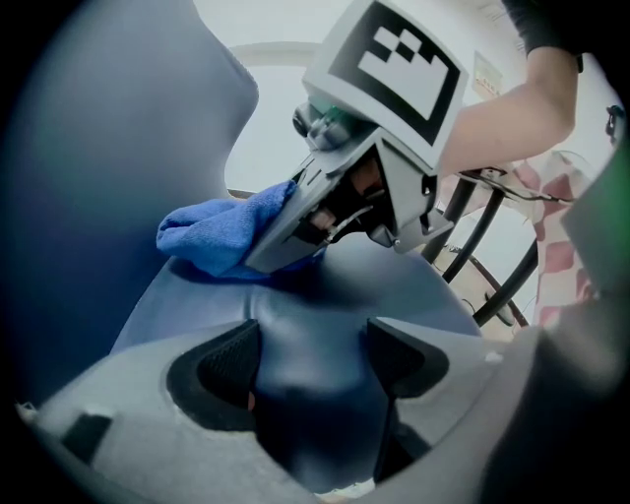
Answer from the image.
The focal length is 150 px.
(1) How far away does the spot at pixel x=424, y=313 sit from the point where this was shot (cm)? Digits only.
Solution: 13.0
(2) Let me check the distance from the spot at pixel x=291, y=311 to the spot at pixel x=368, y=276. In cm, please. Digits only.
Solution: 9.9
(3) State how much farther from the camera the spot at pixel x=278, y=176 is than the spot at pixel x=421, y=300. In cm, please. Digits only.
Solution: 117.7
